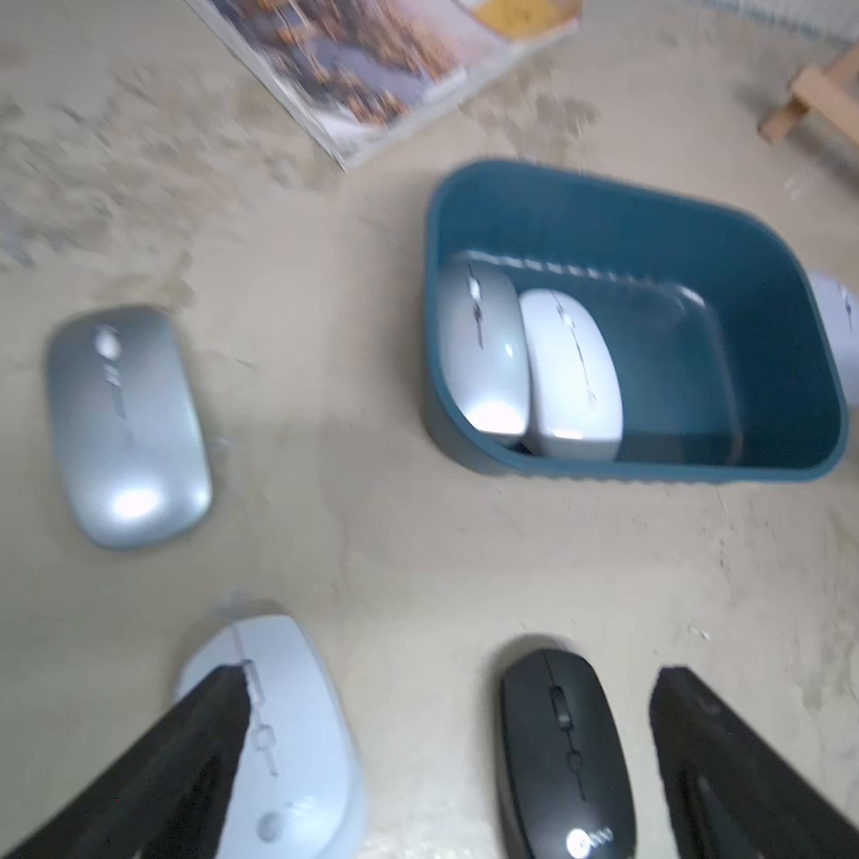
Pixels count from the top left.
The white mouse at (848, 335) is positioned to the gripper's right.
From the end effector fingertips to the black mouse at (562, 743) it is 15.2 cm.
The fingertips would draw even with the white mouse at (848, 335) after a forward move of 27.2 cm.
